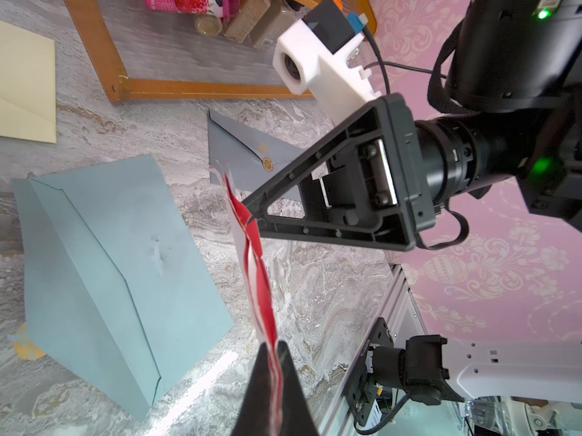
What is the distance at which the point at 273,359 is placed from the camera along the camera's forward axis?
8.3cm

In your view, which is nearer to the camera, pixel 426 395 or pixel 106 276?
pixel 106 276

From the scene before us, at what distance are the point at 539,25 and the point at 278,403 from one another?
19.4 cm

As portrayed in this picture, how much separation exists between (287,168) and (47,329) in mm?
229

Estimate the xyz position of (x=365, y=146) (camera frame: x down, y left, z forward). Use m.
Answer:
(-0.033, -0.036, 0.124)

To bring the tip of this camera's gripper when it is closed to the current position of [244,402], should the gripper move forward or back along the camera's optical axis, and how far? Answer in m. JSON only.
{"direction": "back", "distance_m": 0.029}

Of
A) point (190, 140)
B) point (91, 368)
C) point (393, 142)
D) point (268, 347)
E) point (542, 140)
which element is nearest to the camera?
point (268, 347)

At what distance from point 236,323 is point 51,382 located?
17.6 centimetres

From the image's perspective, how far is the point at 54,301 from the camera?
0.622 ft

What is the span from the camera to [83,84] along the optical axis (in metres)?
0.241

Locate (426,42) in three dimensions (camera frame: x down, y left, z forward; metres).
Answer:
(-0.360, -0.293, 0.552)

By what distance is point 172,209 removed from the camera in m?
0.281

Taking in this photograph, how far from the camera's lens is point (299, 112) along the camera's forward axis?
544mm

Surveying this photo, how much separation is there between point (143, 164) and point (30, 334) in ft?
0.569

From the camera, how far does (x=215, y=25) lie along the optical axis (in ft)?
1.135

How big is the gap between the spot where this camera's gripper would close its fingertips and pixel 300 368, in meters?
0.320

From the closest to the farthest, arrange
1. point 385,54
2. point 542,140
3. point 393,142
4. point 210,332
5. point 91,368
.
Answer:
1. point 393,142
2. point 542,140
3. point 91,368
4. point 210,332
5. point 385,54

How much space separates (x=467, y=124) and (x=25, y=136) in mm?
351

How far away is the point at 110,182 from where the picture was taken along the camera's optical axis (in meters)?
0.239

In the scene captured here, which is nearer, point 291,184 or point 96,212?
point 291,184

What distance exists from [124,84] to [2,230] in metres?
0.162

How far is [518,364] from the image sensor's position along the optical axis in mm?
339

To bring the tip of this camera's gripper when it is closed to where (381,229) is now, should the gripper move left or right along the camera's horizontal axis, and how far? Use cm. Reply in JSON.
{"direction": "right", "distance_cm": 5.3}

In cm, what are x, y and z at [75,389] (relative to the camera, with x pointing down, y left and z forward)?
(13.1, 17.6, 18.8)

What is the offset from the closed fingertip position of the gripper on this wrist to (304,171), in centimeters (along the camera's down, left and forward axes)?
(-7.1, -1.3, 2.8)

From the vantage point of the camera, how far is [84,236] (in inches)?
8.45

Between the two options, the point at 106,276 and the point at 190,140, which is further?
the point at 190,140
